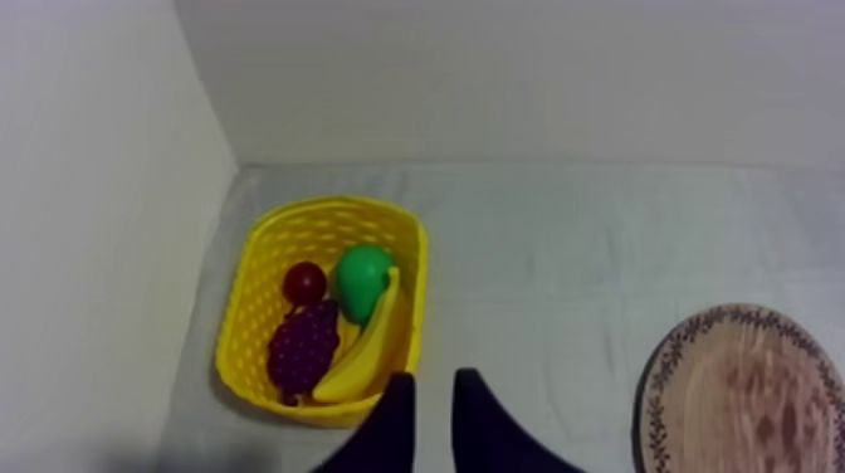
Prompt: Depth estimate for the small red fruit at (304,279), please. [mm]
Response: 527 millimeters.

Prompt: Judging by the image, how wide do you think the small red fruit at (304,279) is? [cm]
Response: 4.8 centimeters.

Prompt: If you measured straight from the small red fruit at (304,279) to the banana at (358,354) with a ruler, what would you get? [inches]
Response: 4.4 inches.

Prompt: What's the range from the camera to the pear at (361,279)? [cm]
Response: 50.5 centimeters.

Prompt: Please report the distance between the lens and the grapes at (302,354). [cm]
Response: 46.9 centimeters.

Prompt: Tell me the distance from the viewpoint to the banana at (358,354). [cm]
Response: 47.2 centimeters.

